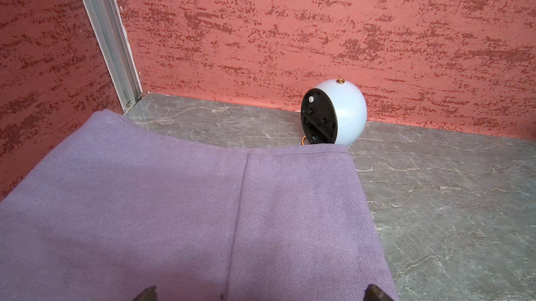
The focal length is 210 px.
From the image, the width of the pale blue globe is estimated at 8.9 cm.
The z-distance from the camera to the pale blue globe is 24.9 cm.
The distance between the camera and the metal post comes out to 36.4 cm.
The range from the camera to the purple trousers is 20.2 cm.
